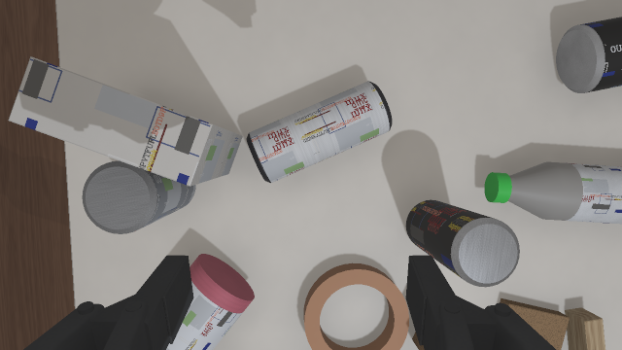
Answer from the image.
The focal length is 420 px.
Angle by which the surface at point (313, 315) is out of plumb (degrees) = 90 deg
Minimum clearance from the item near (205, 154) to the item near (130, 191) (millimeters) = 5 mm
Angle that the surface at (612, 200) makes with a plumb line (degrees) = 81 deg
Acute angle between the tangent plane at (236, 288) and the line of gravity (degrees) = 0 deg
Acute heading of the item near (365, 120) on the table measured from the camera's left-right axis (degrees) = 24 deg
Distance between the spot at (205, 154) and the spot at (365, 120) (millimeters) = 168 mm
